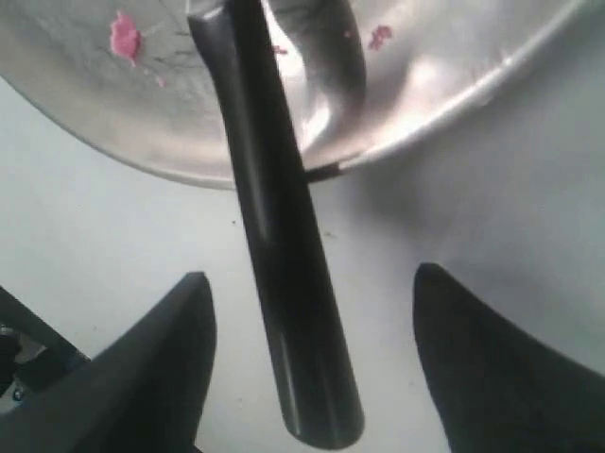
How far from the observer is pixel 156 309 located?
4.03 inches

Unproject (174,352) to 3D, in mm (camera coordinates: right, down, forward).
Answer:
(-26, 30, 95)

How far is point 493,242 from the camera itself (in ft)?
0.383

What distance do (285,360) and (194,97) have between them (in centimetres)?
8.2

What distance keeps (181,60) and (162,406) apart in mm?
97

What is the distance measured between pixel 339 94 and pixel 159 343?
6.9 cm

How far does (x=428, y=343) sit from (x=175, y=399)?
0.055 metres

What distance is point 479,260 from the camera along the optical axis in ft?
0.394

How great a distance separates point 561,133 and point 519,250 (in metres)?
0.030

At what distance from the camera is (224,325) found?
0.186 meters

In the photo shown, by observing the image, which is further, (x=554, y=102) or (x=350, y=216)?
(x=350, y=216)

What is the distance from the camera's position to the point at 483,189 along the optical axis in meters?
0.113

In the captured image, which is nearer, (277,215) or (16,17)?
(277,215)

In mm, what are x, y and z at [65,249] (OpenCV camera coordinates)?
(-120, 23, 239)

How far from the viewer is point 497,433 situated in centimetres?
6.6

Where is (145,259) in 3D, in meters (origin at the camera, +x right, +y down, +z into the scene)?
(-0.067, 0.023, 0.200)

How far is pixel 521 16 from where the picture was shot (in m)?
0.089

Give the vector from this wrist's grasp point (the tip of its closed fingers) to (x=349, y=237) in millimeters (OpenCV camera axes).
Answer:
(15, -22, 20)

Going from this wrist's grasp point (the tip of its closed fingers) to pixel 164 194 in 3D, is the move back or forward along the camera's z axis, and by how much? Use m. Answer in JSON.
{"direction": "forward", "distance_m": 0.056}

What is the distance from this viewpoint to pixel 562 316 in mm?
114

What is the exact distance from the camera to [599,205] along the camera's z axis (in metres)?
0.102

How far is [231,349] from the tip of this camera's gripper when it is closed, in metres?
0.081

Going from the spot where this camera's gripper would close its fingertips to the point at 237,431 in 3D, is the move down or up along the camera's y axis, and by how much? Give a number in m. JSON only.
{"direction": "down", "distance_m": 0.071}

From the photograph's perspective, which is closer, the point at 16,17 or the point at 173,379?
the point at 173,379

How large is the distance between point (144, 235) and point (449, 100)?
14.0 cm
